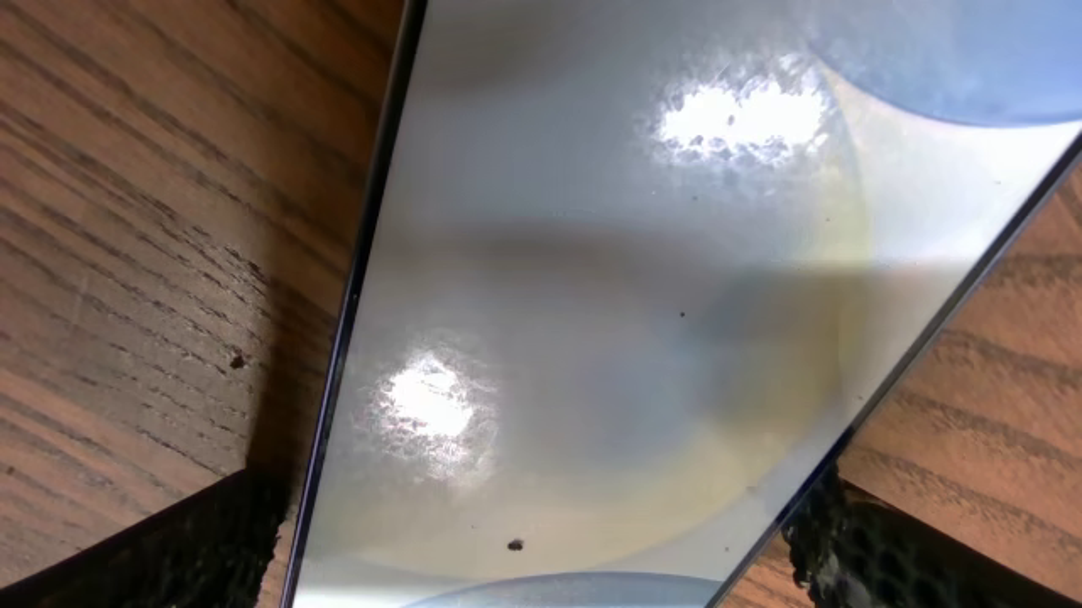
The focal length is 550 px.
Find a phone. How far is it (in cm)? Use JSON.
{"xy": [682, 238], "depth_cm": 7.5}
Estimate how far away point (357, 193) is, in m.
0.072
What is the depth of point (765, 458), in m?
0.094
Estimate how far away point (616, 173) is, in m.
0.071
